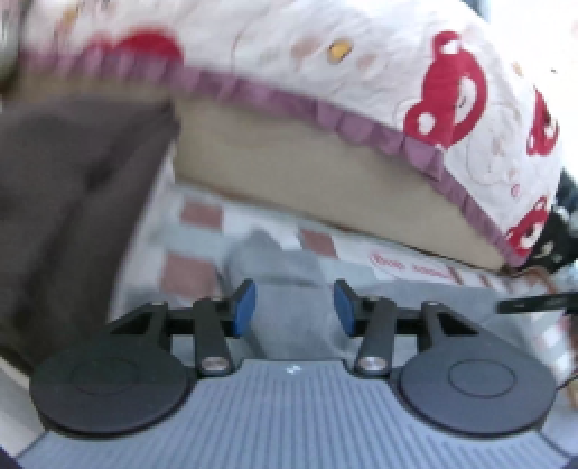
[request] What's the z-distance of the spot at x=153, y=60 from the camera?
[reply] Around 31.8 cm.
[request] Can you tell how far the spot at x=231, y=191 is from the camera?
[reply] Around 46.3 cm.
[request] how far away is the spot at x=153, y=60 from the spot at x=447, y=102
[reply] Around 48.9 cm.
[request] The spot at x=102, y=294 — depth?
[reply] Around 13.6 cm.
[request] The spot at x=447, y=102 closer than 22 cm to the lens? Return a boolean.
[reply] False
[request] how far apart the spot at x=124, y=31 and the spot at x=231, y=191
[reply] Around 35.0 cm.
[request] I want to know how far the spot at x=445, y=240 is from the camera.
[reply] Around 52.3 cm.
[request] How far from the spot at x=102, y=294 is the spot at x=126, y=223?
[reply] Around 6.4 cm.
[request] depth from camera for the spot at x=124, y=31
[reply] Around 27.8 cm.
